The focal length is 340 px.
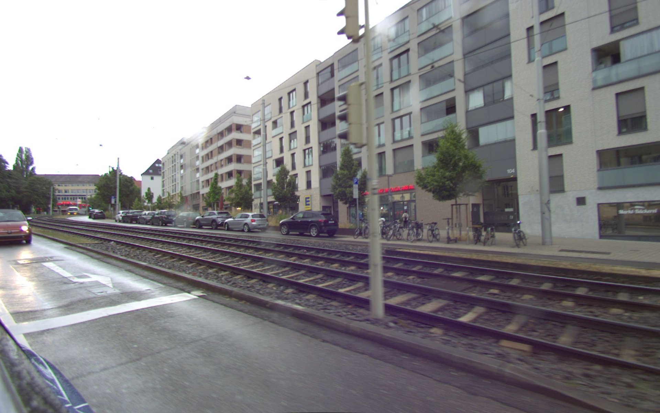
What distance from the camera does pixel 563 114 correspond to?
2144 cm

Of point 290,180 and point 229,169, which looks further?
point 229,169

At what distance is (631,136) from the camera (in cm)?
1857

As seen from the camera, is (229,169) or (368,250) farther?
(229,169)

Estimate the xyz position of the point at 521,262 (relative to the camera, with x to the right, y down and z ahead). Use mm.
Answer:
(5130, 1434, 8926)

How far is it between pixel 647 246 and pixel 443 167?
882cm

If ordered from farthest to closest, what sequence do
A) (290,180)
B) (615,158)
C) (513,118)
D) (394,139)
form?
(290,180) → (394,139) → (513,118) → (615,158)

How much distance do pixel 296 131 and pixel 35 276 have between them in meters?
40.4

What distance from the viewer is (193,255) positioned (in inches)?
407

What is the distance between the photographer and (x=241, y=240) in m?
16.1

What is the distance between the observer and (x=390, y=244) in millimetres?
11806

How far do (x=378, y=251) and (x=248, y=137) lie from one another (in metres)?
59.4

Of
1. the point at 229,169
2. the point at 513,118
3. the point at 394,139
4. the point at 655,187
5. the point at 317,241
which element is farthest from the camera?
the point at 229,169

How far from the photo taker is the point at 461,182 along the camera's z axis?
18895mm

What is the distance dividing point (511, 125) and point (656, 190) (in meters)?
8.69

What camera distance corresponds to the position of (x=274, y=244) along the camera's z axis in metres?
12.7

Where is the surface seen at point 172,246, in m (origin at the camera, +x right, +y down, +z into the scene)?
(-6.00, 1.58, 13.45)

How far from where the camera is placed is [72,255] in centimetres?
1017

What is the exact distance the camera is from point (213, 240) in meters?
15.7

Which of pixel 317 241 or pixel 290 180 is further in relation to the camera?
pixel 290 180

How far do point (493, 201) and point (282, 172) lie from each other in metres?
19.8

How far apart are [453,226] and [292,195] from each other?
16.5 meters

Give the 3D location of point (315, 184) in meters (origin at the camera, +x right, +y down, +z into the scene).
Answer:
(-1.18, -2.51, 42.50)
